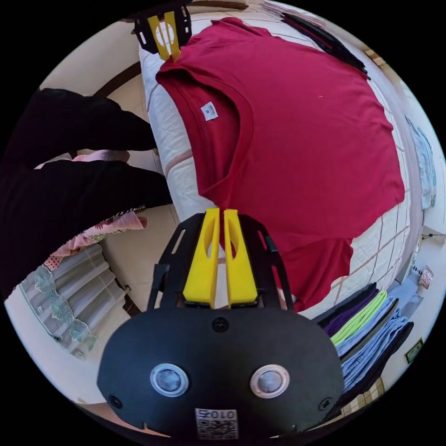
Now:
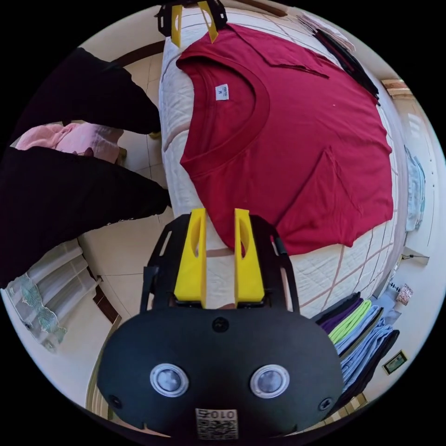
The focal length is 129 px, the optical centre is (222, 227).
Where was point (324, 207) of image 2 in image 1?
[321, 206]
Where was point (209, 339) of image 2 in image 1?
on the gripper
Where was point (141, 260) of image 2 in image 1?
hidden
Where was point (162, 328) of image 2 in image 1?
on the gripper
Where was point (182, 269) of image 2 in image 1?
moved
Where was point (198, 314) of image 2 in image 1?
on the gripper
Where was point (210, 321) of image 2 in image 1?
on the gripper
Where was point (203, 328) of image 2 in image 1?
on the gripper
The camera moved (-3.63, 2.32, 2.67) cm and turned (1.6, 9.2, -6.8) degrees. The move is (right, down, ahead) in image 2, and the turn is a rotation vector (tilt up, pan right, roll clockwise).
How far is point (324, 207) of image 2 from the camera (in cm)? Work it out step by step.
In image 1: (321, 206)
Lens distortion: too large to triangulate
Estimated depth ≈ 18.9 cm
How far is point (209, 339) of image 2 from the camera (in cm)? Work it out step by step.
In image 1: it moves with the camera, so can't triangulate
Estimated depth ≈ 4.0 cm
